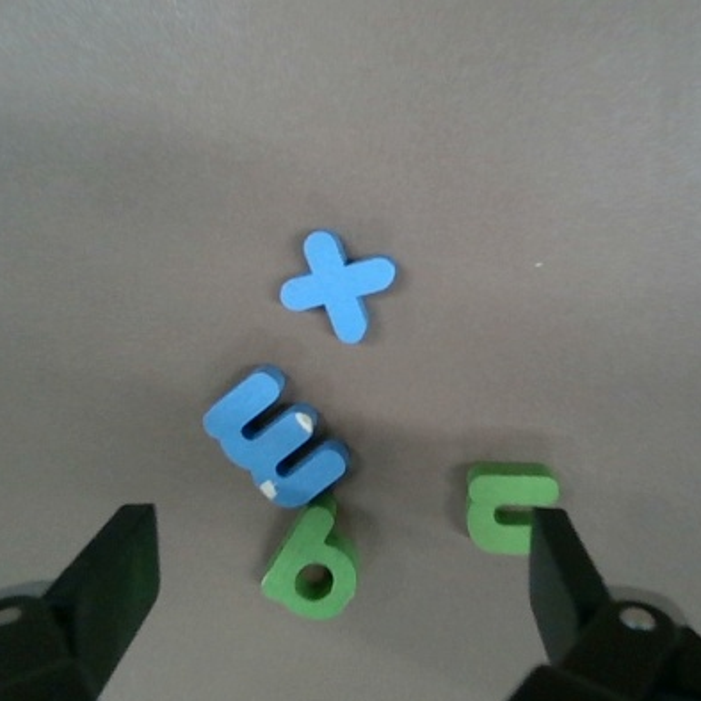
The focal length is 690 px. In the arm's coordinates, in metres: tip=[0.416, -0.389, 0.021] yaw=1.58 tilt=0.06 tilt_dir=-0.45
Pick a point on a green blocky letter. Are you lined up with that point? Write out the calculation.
Green blocky letter: pixel (312, 575)
Going straight down, the gripper lands at: (353, 495)
Gap right in the picture ~ -0.012 m
Gap up in the picture ~ -0.025 m
Picture right, in the arm's axes = (cos(yaw), sin(yaw)) = (cos(1.58), sin(1.58)) = (-0.009, 1.000)
Picture up, in the arm's axes = (-sin(yaw), cos(yaw)) = (-1.000, -0.009)
Move = gap right * picture right + gap up * picture up = -0.012 * (-0.009, 1.000) + (-0.025) * (-1.000, -0.009) = (0.025, -0.012) m
Target = tip + move = (0.416, -0.389) + (0.025, -0.012) = (0.441, -0.401) m
Distance to move = sqrt(0.025**2 + (-0.012)**2) = 0.028 m
Lined up (within 0.02 m)? 0.028 >= 0.02, so no
